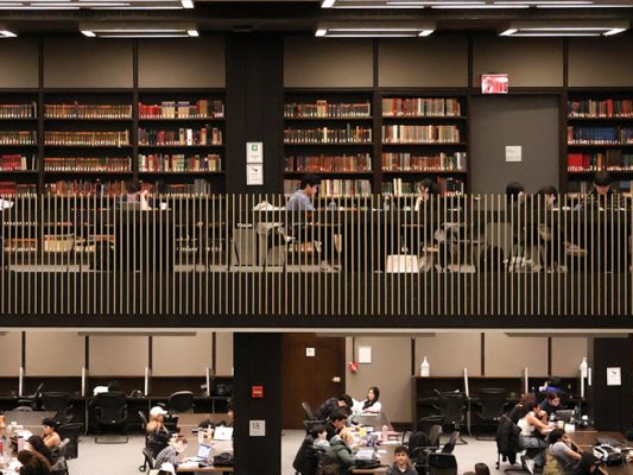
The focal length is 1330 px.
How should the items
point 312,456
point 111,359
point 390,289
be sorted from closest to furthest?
point 390,289
point 312,456
point 111,359

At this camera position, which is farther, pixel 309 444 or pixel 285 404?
pixel 285 404

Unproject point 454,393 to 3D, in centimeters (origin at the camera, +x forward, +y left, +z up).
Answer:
(2145, -220, -250)

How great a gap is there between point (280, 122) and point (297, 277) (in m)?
2.49

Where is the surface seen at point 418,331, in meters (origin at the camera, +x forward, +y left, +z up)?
(14.82, -1.13, -1.05)

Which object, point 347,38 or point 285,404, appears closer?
point 347,38

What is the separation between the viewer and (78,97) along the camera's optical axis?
1859 centimetres

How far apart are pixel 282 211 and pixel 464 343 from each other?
8.31m

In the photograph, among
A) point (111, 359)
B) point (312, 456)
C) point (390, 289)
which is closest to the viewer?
point (390, 289)

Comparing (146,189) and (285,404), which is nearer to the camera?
(146,189)

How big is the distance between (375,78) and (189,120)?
2.66m

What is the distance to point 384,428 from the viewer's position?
64.9ft

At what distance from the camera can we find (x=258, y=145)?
16.3 meters

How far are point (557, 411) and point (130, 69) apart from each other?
8.21m

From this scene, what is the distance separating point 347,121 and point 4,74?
4823 mm

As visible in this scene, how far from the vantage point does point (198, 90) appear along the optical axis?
18.6m

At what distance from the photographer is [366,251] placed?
48.1ft

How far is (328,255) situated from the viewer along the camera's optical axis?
1469 cm

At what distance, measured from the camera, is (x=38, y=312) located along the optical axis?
14.5 meters

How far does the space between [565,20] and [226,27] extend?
13.3ft

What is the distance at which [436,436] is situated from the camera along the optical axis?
18866 mm

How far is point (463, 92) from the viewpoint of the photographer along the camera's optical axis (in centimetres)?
1850

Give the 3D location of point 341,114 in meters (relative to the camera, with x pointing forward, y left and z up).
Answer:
(18.47, -0.34, 1.70)
